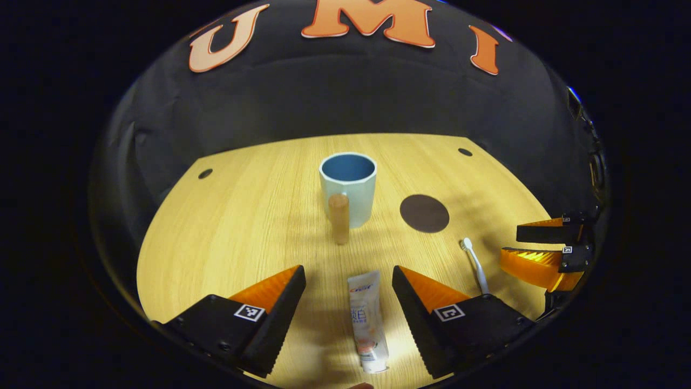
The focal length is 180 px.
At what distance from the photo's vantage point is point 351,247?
236 millimetres

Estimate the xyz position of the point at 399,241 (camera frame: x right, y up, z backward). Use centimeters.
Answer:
(6.7, -5.5, -24.1)

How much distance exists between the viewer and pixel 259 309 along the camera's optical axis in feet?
0.23

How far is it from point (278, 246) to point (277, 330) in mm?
177

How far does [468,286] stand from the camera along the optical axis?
18.2 cm

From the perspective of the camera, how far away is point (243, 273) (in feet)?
0.65

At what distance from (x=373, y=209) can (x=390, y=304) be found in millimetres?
168

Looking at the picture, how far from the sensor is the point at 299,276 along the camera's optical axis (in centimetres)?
13.5

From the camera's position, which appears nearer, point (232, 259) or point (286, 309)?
point (286, 309)

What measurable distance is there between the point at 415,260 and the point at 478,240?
0.416 feet

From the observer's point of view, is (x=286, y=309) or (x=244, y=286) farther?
(x=244, y=286)

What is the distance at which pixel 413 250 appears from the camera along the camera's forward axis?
9.08 inches

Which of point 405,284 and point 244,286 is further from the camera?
point 244,286

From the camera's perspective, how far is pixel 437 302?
0.279 ft

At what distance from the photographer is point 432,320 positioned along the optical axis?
2.67 inches

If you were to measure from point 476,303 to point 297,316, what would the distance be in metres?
0.19

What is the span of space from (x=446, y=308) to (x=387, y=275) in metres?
0.14

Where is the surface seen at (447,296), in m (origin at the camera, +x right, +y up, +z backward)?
(0.062, -0.066, -0.089)

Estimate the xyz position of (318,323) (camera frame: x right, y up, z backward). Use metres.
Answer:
(-0.038, -0.151, -0.160)

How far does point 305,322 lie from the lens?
159mm

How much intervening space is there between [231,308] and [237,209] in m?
0.27
